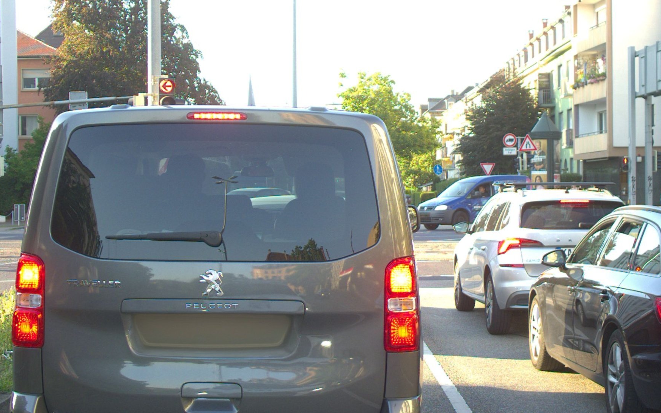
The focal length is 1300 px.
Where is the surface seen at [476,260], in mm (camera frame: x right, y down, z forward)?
(1762, 651, 15697)

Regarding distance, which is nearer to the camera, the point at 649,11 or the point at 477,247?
the point at 477,247

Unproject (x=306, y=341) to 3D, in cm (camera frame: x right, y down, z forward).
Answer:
(-10, 57, 553)

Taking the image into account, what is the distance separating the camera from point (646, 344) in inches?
301

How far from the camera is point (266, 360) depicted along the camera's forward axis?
215 inches

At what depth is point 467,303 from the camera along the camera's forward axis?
54.6 feet

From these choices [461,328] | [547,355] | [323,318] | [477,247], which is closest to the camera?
[323,318]

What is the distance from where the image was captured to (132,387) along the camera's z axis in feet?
18.0

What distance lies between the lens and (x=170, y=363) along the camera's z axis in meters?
5.50

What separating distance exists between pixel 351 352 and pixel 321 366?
0.47 feet

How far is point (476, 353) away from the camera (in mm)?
12312

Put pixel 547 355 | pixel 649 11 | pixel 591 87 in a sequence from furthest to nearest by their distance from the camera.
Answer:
pixel 591 87 > pixel 649 11 > pixel 547 355

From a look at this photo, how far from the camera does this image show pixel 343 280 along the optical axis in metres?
5.49

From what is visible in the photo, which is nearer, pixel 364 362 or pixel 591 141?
pixel 364 362

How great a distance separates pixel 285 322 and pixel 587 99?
69519mm

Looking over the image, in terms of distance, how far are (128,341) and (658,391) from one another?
133 inches

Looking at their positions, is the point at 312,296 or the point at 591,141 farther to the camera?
the point at 591,141

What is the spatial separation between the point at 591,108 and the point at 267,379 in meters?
69.9

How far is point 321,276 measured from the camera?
5.51 metres

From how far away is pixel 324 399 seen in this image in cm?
548

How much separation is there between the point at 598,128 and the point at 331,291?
69831mm

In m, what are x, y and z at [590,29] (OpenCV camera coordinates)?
(14.65, -9.92, 73.49)

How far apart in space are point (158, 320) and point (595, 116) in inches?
2761
